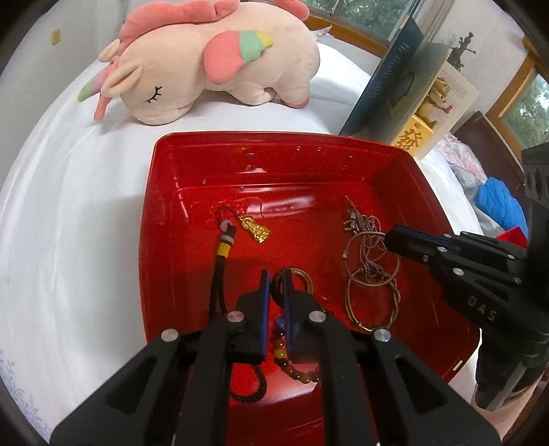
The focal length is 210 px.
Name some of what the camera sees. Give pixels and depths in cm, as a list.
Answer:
- red tray (165, 220): 14.1 cm

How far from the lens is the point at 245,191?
197mm

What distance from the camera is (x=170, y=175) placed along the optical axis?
0.150 m

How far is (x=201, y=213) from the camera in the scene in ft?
0.581

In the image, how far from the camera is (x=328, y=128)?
289 millimetres

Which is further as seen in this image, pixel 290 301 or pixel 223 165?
pixel 223 165

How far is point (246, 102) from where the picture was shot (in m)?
0.259

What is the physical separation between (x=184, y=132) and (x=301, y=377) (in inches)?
7.84

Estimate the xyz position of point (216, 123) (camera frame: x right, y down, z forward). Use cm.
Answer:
(-7.4, -12.8, 23.6)

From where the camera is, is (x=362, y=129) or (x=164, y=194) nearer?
(x=164, y=194)

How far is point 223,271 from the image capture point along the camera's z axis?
0.510 feet

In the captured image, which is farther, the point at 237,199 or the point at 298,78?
the point at 298,78

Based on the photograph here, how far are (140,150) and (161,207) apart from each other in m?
0.120

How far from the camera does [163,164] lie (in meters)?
0.132

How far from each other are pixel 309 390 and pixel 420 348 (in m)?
0.134

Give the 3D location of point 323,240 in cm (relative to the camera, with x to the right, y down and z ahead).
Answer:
(4.5, 1.4, 19.4)

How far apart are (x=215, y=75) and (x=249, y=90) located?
0.296 ft

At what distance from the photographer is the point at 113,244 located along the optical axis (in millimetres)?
142
